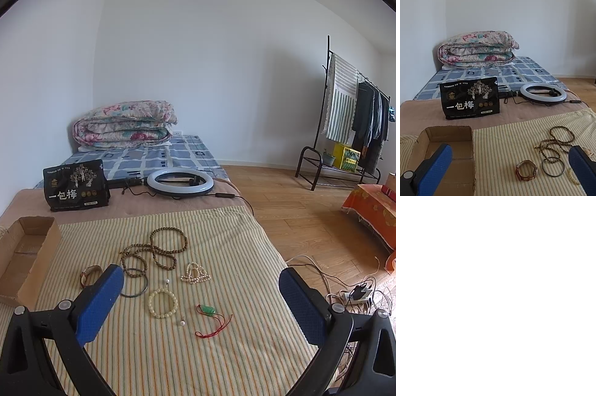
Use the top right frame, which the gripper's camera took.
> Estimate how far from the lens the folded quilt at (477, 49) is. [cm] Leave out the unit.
116.8
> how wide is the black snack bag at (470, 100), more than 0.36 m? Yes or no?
No
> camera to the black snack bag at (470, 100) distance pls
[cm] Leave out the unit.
54.7
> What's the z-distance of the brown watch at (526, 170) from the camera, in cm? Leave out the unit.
35.5
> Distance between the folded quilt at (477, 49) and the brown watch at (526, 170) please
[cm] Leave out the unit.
110.6
